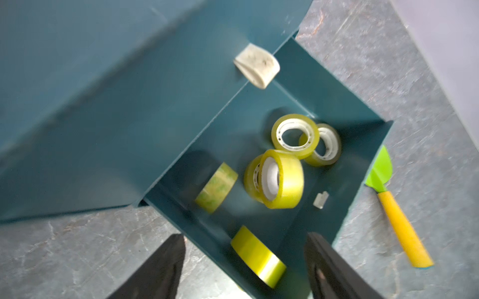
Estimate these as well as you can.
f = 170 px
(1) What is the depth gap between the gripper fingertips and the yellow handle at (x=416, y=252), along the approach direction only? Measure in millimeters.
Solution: ~86mm
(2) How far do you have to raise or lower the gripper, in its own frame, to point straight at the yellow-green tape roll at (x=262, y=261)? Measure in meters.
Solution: 0.063m down
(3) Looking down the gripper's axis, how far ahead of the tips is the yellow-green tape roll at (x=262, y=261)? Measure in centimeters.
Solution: ~2.8cm
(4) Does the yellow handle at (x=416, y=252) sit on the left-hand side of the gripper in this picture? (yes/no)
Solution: no
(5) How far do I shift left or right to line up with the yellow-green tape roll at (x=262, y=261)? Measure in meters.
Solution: 0.018m right
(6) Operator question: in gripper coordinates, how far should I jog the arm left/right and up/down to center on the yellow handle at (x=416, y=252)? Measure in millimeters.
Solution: 248mm right, then 145mm down
